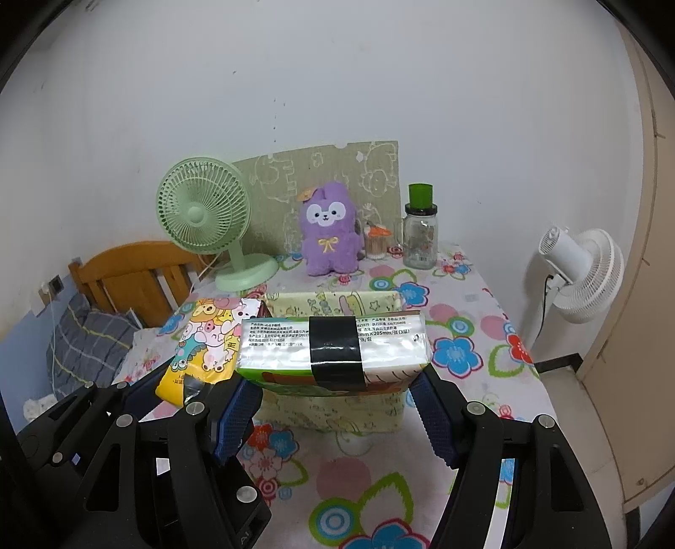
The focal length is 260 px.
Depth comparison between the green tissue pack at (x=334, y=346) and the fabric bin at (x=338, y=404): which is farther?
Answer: the fabric bin
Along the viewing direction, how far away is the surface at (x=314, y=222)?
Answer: about 57.5cm
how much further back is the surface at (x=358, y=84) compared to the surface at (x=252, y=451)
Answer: about 21.6cm
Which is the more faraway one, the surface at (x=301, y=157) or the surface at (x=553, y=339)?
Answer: the surface at (x=553, y=339)
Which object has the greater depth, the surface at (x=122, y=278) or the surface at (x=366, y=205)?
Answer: the surface at (x=122, y=278)
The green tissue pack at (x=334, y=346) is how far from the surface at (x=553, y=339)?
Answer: about 127.3cm
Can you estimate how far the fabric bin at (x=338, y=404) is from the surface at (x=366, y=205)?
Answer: about 53.0cm
